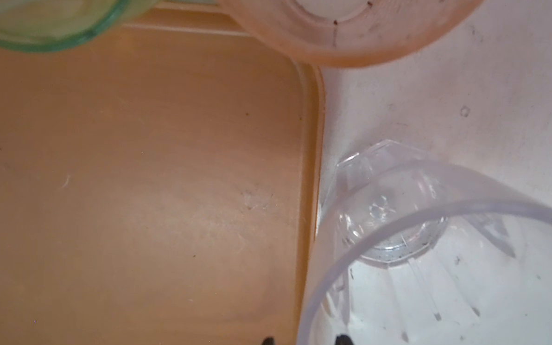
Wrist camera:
### What distance is the spot at pixel column 344, row 130 from the camera at?
Roughly 14.9 centimeters.

### depth of the spot at pixel column 227, row 302
About 18.4 centimeters.

### Any idea how far the spot at pixel column 471, row 60 is from the spot at pixel column 365, row 7?
I'd say 5.2 centimeters.

